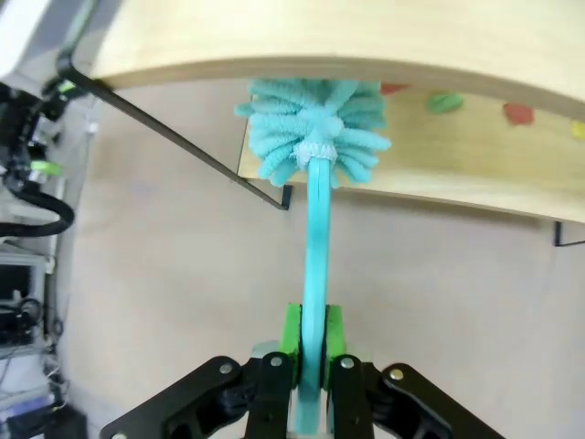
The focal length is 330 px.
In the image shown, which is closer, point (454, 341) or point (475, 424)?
point (475, 424)

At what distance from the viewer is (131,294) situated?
54.1cm

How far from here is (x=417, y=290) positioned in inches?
14.93

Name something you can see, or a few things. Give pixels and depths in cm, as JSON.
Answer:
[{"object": "duster", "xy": [315, 128], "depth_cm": 13.4}]

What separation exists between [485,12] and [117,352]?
0.68 meters

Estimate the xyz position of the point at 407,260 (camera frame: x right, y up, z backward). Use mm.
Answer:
(148, -38, -387)

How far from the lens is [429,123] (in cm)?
27.2

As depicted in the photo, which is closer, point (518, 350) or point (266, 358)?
point (266, 358)

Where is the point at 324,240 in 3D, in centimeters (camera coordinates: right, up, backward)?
(1.5, -0.4, -13.2)

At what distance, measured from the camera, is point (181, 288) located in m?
0.50

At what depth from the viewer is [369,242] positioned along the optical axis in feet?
1.33

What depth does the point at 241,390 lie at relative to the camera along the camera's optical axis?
0.10 metres

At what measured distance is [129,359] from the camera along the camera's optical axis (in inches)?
21.06

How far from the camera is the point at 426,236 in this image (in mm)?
382

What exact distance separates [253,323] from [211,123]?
314 millimetres

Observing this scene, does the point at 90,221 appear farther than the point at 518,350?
Yes

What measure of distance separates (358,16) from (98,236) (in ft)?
2.07

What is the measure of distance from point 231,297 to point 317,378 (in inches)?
14.04
